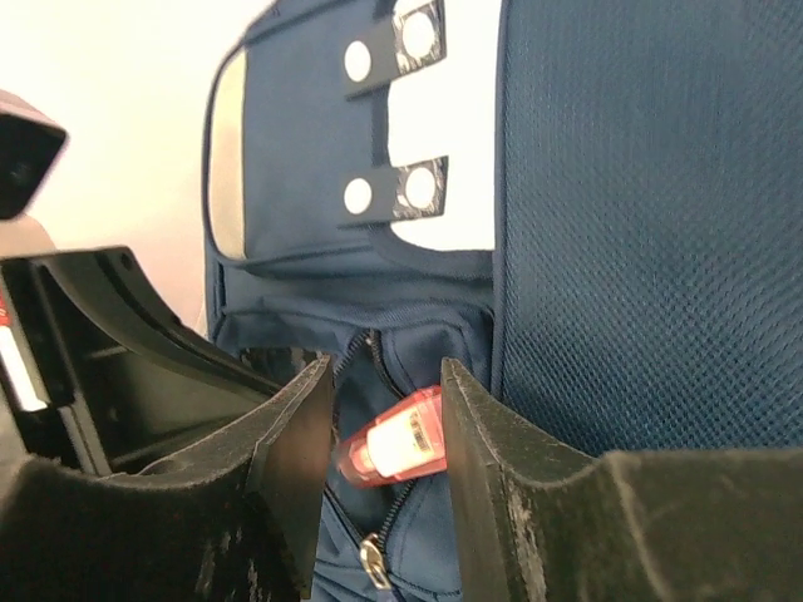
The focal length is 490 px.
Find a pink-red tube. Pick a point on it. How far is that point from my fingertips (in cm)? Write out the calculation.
Where the fingertips would meet: pixel (386, 369), depth ≈ 14.9 cm
Pink-red tube: pixel (395, 439), depth ≈ 17.3 cm
Forward = object depth - fingertip depth = 17.3 - 14.9 = 2.4 cm
Right of the fingertips ≈ 0.2 cm
Down from the fingertips ≈ 2.8 cm
Straight-line distance = √(forward² + right² + down²) = √(2.4² + 0.2² + 2.8²) = 3.7 cm
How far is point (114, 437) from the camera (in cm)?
17.4
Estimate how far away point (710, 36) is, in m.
0.113
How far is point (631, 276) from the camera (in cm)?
12.7
